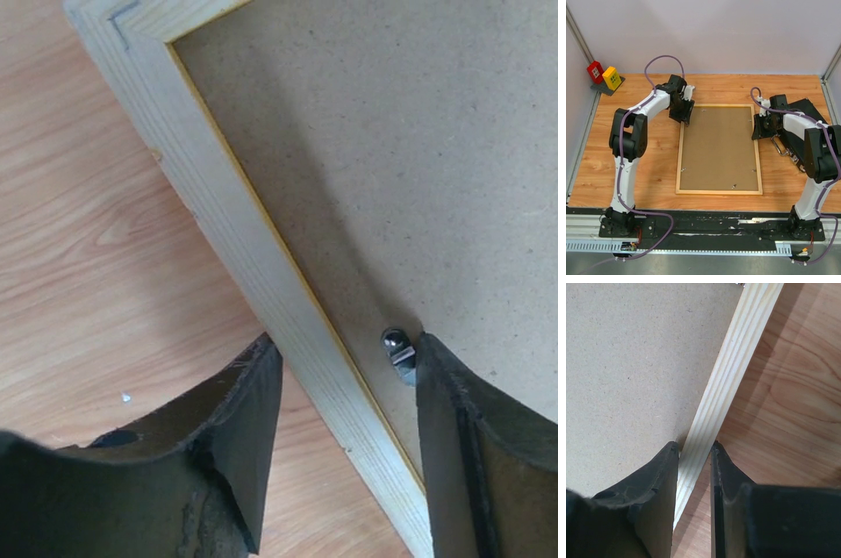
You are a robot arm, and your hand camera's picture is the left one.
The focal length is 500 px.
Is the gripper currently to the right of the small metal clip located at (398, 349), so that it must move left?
no
